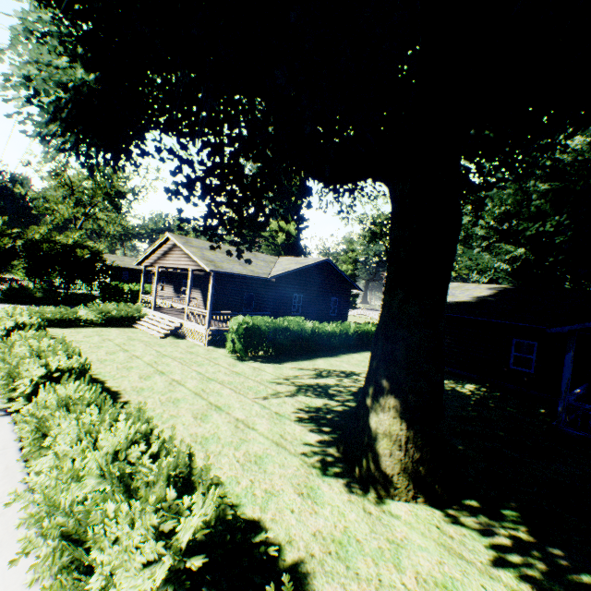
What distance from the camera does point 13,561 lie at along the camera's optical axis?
11.7 ft

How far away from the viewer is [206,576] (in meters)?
3.14

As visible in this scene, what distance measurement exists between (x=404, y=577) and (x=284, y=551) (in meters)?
1.76

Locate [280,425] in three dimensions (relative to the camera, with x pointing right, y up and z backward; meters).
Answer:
(-0.44, -3.76, -8.57)

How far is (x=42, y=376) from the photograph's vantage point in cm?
761

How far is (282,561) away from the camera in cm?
431

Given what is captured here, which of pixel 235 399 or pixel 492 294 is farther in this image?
pixel 492 294

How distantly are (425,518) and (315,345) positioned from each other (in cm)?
1374

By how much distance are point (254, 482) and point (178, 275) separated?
27.4 metres

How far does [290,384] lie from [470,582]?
844 cm

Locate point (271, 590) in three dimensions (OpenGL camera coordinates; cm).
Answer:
(-24, -302, -303)

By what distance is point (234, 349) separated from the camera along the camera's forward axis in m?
15.0

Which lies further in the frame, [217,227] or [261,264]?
[261,264]

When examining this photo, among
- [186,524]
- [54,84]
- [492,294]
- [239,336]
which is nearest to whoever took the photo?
[186,524]

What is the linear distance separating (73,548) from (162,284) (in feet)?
105

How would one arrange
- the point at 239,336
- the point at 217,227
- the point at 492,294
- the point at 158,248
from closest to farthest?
1. the point at 217,227
2. the point at 239,336
3. the point at 492,294
4. the point at 158,248

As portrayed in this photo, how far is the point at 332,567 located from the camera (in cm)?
432

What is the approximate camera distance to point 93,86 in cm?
597

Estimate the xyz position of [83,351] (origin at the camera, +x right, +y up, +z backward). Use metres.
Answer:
(-9.79, -2.58, -13.65)

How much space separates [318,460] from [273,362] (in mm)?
8723

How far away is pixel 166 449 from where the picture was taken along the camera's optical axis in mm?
4867

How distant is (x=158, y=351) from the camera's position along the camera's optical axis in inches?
596

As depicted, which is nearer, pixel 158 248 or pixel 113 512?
pixel 113 512
